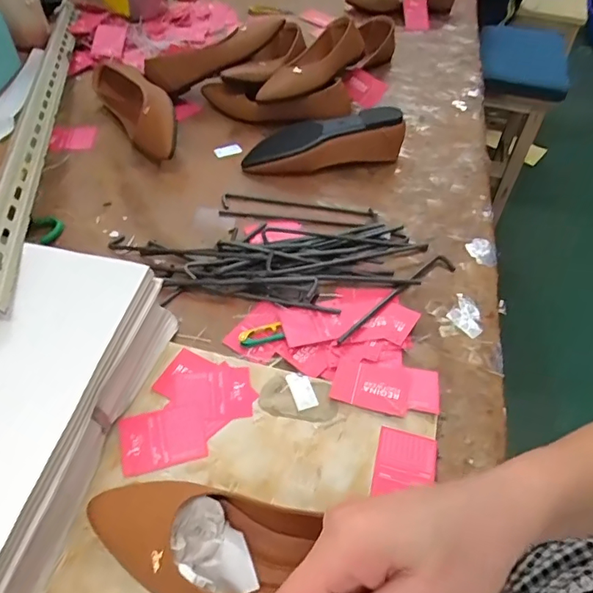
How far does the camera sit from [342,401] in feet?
1.561

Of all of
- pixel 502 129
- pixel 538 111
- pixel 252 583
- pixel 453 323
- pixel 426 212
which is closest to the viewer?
pixel 252 583

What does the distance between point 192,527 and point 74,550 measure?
0.314ft

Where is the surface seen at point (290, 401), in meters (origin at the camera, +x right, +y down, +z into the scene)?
(-0.006, 0.100, 0.471)

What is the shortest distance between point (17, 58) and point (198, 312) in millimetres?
645

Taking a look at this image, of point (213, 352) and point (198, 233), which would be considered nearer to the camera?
point (213, 352)

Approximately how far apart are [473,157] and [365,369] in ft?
1.478

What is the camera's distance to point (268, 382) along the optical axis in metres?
0.484

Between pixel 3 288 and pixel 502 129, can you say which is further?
pixel 502 129

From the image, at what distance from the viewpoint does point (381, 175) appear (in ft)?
2.440

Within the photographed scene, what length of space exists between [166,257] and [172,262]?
0.010 meters

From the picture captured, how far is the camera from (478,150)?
800 mm

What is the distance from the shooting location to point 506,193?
152.9cm

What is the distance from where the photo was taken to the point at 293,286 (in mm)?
546

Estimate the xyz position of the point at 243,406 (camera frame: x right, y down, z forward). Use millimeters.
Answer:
(-51, 106, 469)

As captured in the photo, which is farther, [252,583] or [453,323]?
[453,323]

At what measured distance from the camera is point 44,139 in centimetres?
61.5

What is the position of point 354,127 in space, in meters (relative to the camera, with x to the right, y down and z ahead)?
(0.087, -0.254, 0.737)

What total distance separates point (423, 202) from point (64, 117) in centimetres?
57.7

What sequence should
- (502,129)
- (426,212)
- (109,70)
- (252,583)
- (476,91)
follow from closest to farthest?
(252,583), (426,212), (109,70), (476,91), (502,129)

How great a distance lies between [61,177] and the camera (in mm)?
687

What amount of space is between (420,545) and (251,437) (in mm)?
257

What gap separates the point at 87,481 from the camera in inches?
16.38
